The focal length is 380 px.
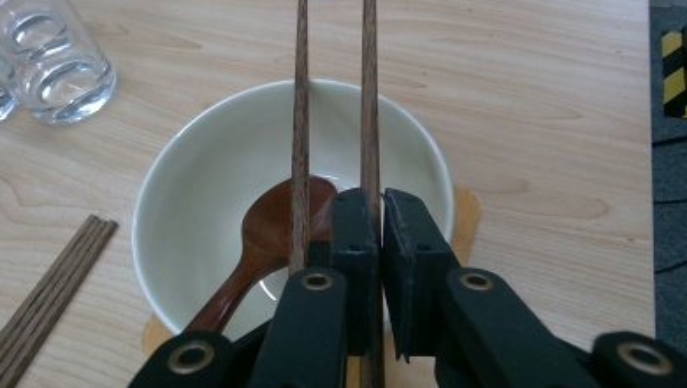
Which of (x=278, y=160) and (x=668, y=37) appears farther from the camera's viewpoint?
(x=668, y=37)

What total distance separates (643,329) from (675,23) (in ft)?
4.515

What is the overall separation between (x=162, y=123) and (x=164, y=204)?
12.7 cm

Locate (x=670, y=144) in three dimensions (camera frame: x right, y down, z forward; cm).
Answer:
(78.8, -11.9, 92.2)

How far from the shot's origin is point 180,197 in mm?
163

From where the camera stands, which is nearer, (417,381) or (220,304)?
(220,304)

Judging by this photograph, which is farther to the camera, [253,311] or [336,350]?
[253,311]

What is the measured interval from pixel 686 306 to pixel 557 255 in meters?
0.802

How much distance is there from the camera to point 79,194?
0.772 ft

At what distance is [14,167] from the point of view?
250 millimetres

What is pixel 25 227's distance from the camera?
226 millimetres

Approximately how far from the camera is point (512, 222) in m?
0.206

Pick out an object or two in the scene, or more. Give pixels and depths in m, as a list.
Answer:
- brown spoon (274,223): 0.172 m
- white bowl (188,188): 0.167 m

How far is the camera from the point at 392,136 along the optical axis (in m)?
0.168

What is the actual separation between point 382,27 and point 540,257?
201 millimetres

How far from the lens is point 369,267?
0.077 metres

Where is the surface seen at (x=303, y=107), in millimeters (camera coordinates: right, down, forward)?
(-16, -35, 154)

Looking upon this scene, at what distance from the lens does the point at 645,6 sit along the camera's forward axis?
0.928 ft
